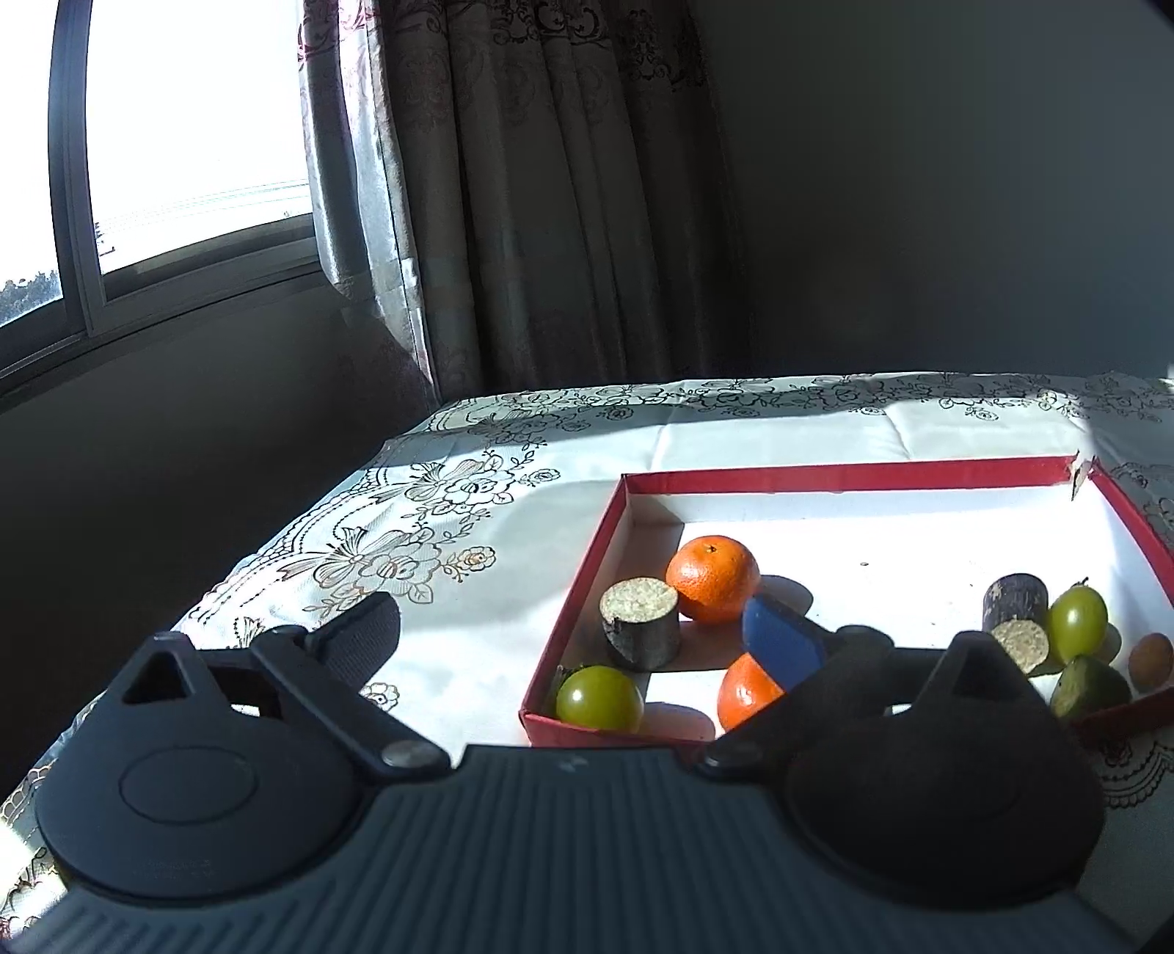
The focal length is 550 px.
For a robot that picked up the dark cut cylinder at (639,623), which way would it carry it to reach the red-walled tray at (822,474), left or right in the frame?
right

Using the dark cut cylinder at (639,623) as the origin, is the red-walled tray at (822,474) up or down along the image's vertical axis?
up

Robot gripper fingers open to 8 centimetres: is the dark cut cylinder at (639,623) narrow enough to fit between them? Return a boolean.
true

